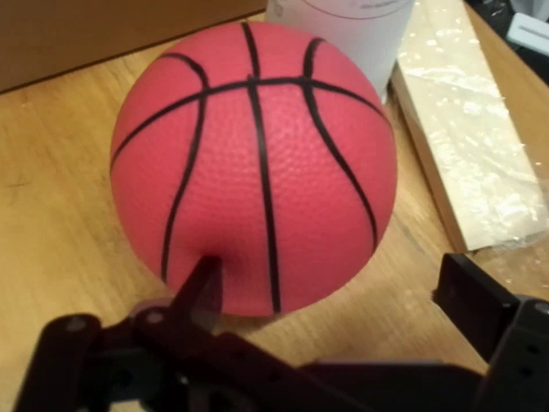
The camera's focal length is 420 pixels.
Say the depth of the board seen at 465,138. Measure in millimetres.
Approximately 232 mm.
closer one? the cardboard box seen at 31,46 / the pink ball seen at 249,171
The pink ball.
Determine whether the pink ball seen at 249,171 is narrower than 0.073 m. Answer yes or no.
No.
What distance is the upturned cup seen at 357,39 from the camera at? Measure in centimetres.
Approximately 19.1 cm.
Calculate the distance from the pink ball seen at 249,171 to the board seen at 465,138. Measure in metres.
Approximately 0.157 m.
